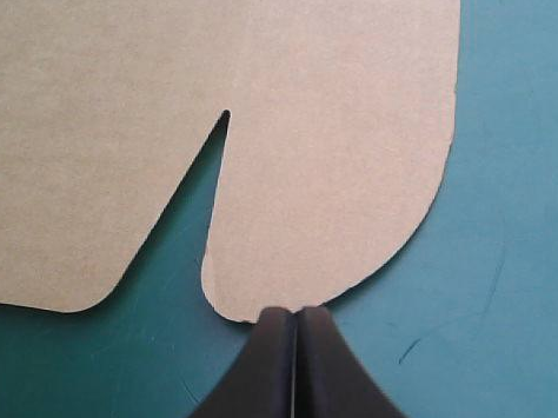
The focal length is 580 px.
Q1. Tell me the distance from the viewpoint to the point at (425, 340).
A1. 21.2 centimeters.

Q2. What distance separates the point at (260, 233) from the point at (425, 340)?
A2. 7.5 centimeters.

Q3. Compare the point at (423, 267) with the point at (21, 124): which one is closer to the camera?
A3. The point at (423, 267).

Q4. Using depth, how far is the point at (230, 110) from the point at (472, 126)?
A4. 10.4 centimeters.

